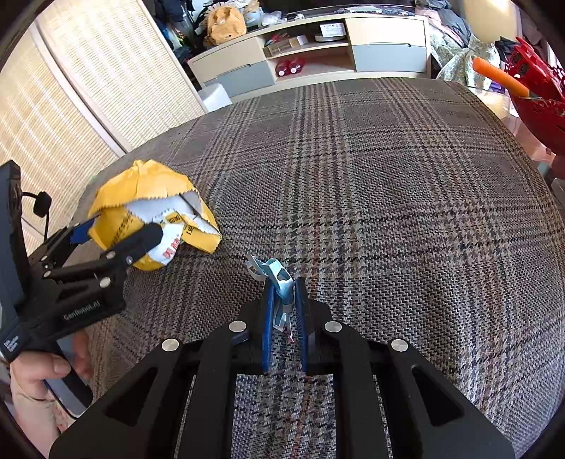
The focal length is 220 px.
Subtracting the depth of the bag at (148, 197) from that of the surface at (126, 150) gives 0.47 m.
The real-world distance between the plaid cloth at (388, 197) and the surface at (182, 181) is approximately 0.15 m.
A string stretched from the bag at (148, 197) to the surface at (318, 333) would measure 0.13 m.
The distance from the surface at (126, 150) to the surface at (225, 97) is 0.73 m.
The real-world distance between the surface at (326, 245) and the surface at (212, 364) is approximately 0.11 m.
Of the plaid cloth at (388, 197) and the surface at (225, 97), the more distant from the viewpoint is the surface at (225, 97).
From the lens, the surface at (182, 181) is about 0.14 m away.
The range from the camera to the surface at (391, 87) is 0.23 m.
